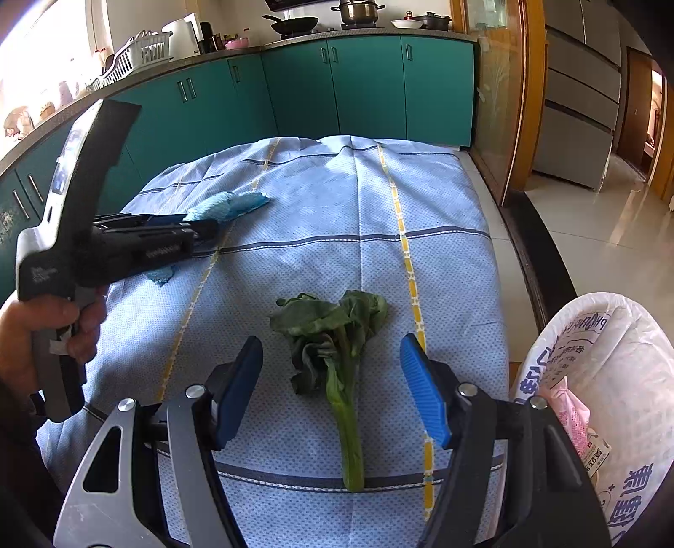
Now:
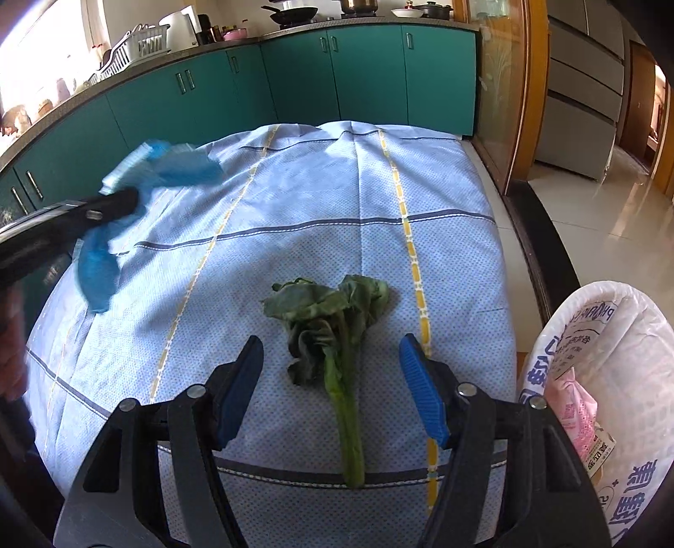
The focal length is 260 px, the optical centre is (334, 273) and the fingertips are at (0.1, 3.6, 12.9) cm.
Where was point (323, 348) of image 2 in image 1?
[325, 360]
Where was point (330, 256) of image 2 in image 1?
[331, 272]
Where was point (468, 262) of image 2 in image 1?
[463, 278]
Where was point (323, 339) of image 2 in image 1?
[325, 352]
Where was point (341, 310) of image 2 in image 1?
[343, 325]
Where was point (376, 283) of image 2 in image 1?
[375, 298]
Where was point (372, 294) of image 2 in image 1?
[371, 308]
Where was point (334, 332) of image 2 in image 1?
[335, 346]
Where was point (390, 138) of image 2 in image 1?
[389, 153]
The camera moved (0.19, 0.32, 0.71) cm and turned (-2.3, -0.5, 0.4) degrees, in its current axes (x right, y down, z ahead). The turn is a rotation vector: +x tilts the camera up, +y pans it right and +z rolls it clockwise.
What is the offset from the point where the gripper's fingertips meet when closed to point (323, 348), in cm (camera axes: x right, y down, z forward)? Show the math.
Match in image 1: (325, 360)
Lens distortion: small
Without the rotation = (325, 360) rotated by (2.3, 0.5, -0.4) degrees = (328, 349)
Shift in x = 328 - 323 = 5 px, too small to triangulate
Depth ≈ 11.2 cm
Right of the camera = (x - centre x) · depth / focal length = (323 - 334) · 11.2 / 260 = -0.5 cm
Down from the camera = (y - centre y) · depth / focal length = (348 - 273) · 11.2 / 260 = 3.2 cm
From the fingertips = (right, down, depth) - fingertips = (-0.5, 3.2, 11.2) - (0.1, 3.6, 12.9) = (-0.6, -0.4, -1.7) cm
Would the fingertips close on that exact spot? yes
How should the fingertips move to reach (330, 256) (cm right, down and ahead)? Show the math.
Match in image 1: (331, 272)
Lens distortion: small
Without the rotation = (331, 272) rotated by (2.3, 0.5, -0.4) degrees = (333, 262)
Shift in y = 262 - 256 = 6 px, too small to triangulate
Depth ≈ 16.9 cm
Right of the camera = (x - centre x) · depth / focal length = (330 - 334) · 16.9 / 260 = -0.3 cm
Down from the camera = (y - centre y) · depth / focal length = (256 - 273) · 16.9 / 260 = -1.1 cm
From the fingertips = (right, down, depth) - fingertips = (-0.3, -1.1, 16.9) - (0.1, 3.6, 12.9) = (-0.4, -4.7, 4.0) cm
Would the fingertips close on that exact spot? no
